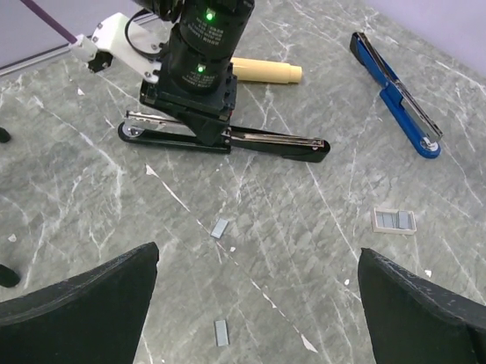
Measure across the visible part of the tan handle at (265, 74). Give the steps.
Real span: about 3.4 cm
Endpoints: (265, 83), (267, 61)
Span in pixels = sqrt((267 - 265)^2 + (83 - 61)^2) = 22 px
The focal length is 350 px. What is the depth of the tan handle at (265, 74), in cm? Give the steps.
Distance = focal length * real span / span in pixels = 350 * 3.4 / 22 = 54.1 cm
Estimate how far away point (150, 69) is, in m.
0.353
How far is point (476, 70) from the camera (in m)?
0.680
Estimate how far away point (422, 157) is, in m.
0.524
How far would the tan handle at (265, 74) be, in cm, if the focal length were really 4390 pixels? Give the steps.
Distance = focal length * real span / span in pixels = 4390 * 3.4 / 22 = 678.5 cm
